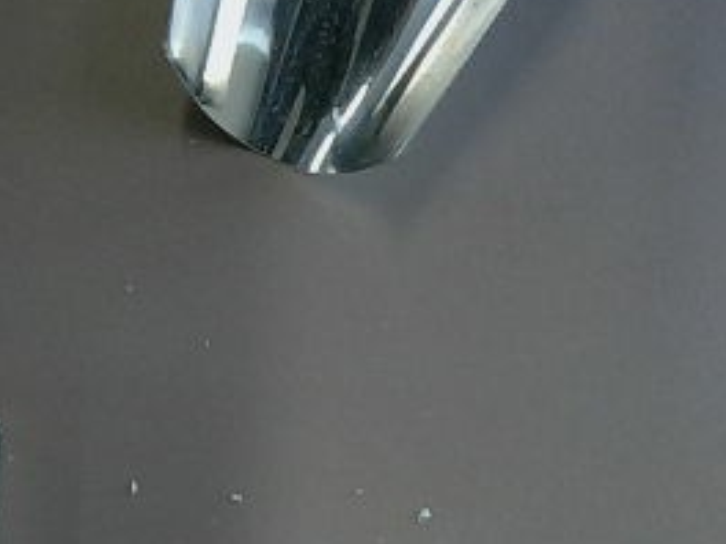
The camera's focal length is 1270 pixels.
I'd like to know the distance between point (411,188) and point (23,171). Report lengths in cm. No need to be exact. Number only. 11
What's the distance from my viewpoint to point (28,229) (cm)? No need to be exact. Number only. 35
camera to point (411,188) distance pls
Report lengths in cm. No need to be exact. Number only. 35
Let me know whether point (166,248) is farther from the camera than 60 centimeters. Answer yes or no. No.
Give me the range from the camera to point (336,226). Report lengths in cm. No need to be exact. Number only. 35
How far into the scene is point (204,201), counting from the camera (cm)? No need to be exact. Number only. 35
